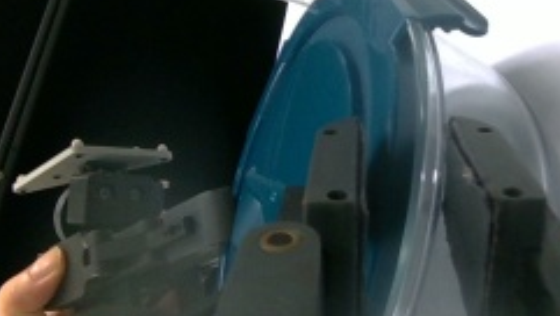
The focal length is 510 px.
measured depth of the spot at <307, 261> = 2.5 in
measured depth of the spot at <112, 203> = 12.2 in
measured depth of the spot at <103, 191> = 12.1 in
